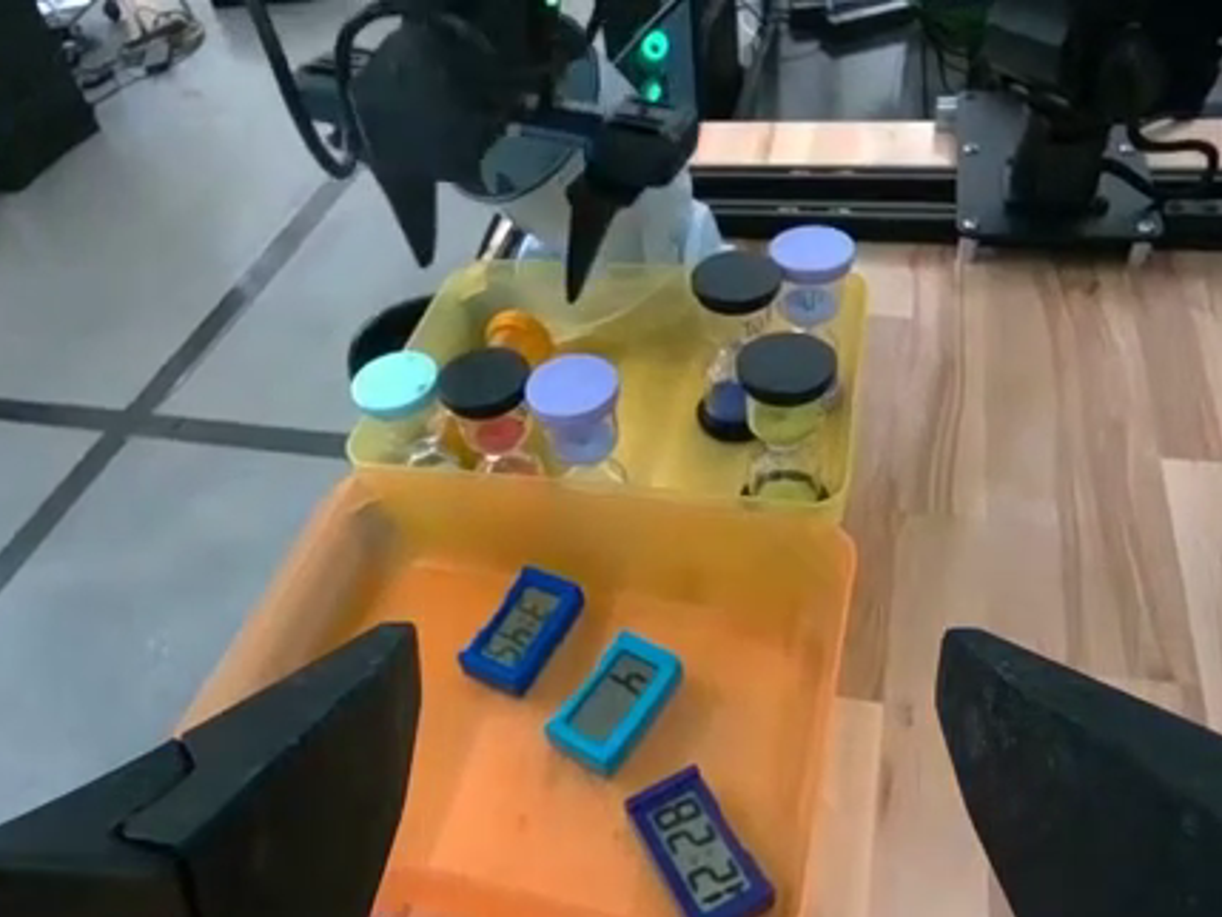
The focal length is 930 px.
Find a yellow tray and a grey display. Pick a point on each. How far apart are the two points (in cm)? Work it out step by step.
Yellow tray: at (636, 317), depth ≈ 59.3 cm
Grey display: at (628, 673), depth ≈ 42.5 cm
Gap in the image plane ≈ 20.1 cm
Depth gap = 59.3 - 42.5 = 16.8 cm
Distance = sqrt(gap in the image plane^2 + depth gap^2) = sqrt(20.1^2 + 16.8^2) = 26.2 cm
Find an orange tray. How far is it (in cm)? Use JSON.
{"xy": [716, 579], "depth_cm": 44.9}
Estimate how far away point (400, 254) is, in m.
2.40
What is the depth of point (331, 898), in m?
0.08
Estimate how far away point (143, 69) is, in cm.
353.4
